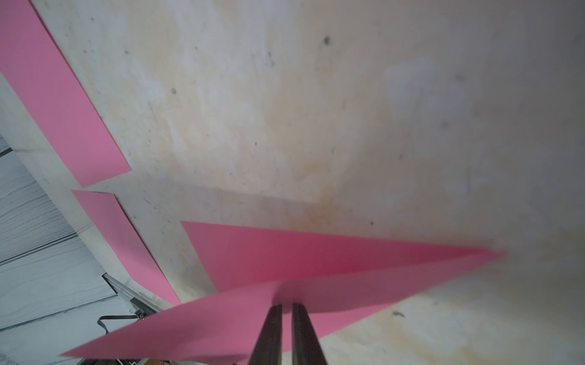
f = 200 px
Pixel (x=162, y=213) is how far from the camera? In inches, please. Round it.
About 7 inches.
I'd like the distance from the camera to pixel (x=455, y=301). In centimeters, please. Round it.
Roughly 8 centimeters.
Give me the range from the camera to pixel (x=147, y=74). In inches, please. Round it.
Its depth is about 4 inches.
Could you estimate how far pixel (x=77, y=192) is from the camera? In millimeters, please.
309 millimeters.
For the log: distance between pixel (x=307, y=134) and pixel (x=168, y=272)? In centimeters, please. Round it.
I'd say 27 centimeters.
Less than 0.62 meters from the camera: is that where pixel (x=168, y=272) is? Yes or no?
Yes.
